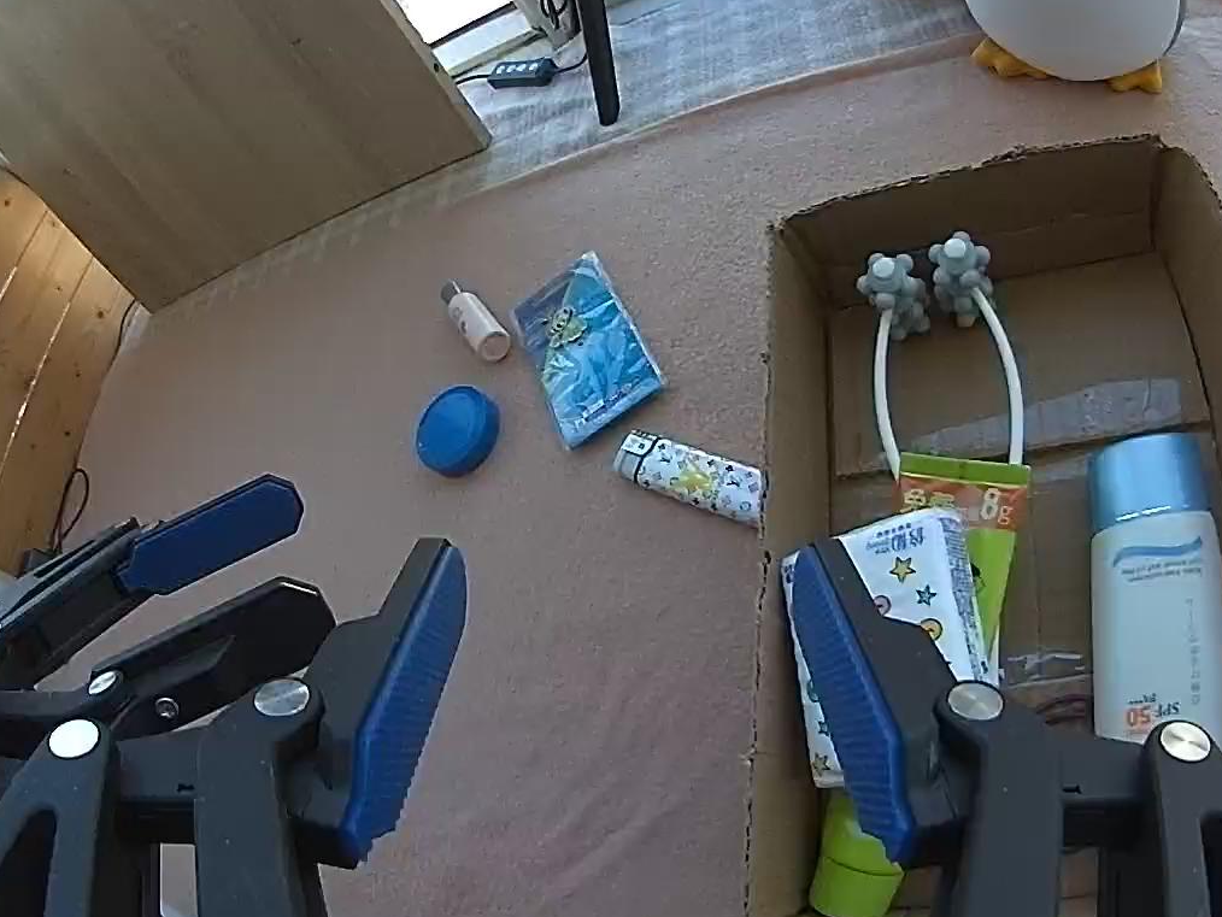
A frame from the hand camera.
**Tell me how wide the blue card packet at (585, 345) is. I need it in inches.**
2.2 inches

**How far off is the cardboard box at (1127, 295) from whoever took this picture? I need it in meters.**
0.249 meters

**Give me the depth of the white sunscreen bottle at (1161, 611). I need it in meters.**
0.172 meters

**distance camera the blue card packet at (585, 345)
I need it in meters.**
0.383 meters

